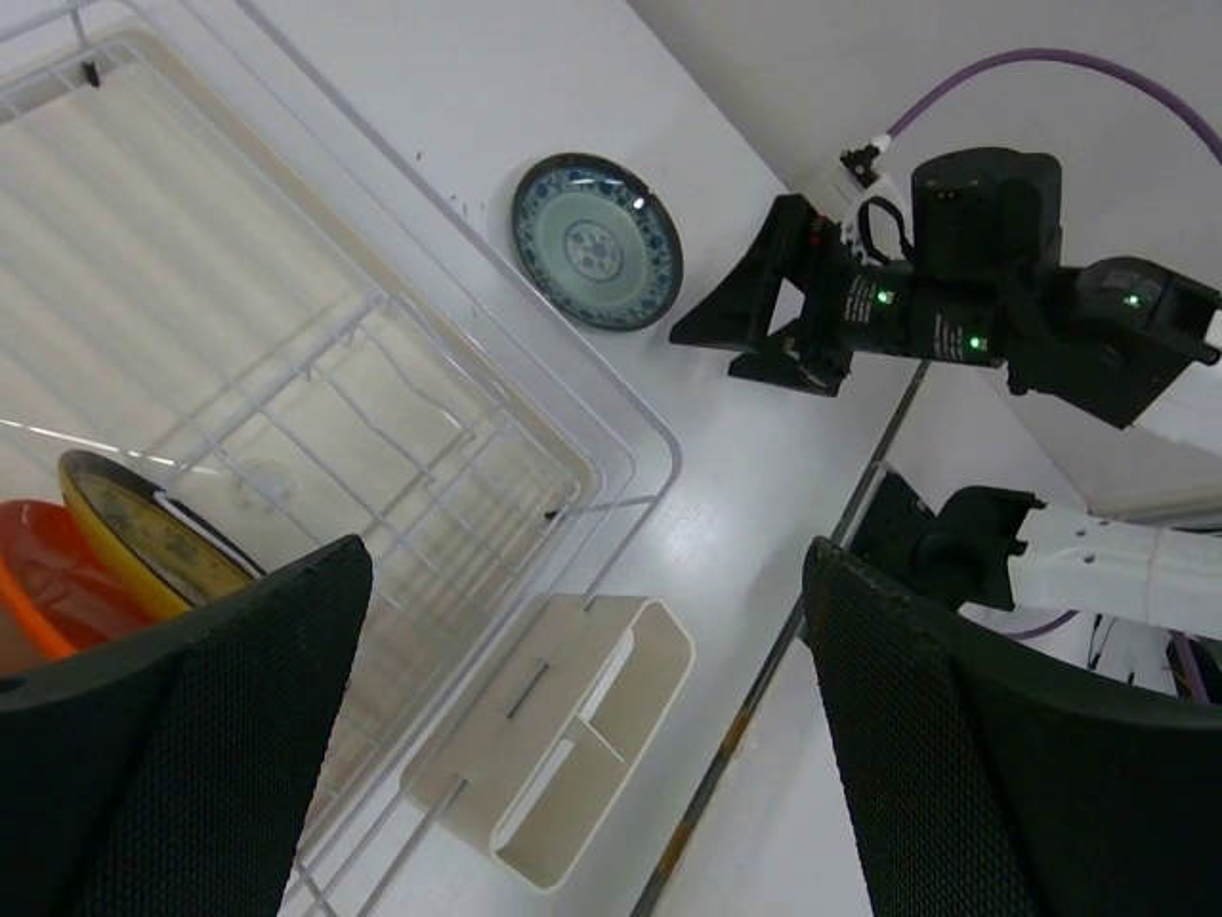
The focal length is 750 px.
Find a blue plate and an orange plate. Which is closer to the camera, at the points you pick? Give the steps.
Blue plate: pixel (596, 239), depth ~ 59.4 cm
Orange plate: pixel (35, 535), depth ~ 28.2 cm
Depths: 28.2 < 59.4
Answer: orange plate
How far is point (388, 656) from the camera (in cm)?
42.8
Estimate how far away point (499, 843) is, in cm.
31.1
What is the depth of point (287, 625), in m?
0.110
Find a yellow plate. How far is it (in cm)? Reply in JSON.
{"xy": [167, 554], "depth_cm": 28.3}
